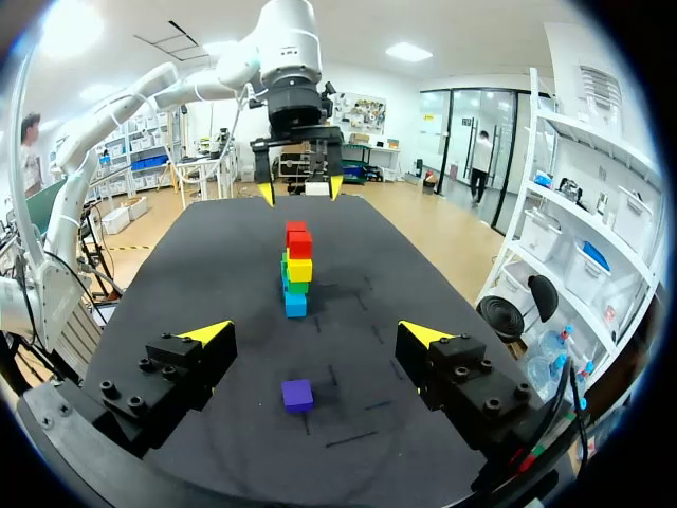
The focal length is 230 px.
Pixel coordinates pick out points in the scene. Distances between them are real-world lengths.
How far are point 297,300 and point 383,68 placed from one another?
4980 mm

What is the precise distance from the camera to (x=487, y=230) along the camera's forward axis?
106.65 inches

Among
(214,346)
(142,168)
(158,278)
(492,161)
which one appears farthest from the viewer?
(142,168)

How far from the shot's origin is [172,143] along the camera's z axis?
3.075 metres

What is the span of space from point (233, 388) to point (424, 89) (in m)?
5.561

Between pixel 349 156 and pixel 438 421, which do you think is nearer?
pixel 438 421

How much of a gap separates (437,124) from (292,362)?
499.2 centimetres

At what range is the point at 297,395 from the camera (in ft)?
0.642

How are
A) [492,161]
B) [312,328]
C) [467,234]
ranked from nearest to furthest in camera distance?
1. [312,328]
2. [467,234]
3. [492,161]

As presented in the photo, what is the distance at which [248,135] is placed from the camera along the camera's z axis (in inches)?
145.40

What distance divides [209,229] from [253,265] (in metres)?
0.234

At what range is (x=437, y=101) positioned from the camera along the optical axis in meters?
3.505

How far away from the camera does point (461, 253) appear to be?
2066 mm

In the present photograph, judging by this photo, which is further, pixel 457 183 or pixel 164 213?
pixel 457 183

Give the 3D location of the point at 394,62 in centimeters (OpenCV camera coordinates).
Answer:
(133.5, -357.4, 307.9)

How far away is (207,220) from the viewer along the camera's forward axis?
24.23 inches

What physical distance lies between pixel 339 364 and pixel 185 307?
0.877 ft

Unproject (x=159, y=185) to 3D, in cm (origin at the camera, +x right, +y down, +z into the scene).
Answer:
(-325.2, -120.8, 338.5)

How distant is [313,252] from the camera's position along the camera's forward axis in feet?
1.646

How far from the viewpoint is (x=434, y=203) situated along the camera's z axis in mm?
3432

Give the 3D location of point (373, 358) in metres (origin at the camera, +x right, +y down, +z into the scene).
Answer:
(0.067, 0.151, 0.274)

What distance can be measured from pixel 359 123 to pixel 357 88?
76.9 cm

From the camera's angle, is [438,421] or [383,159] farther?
[383,159]
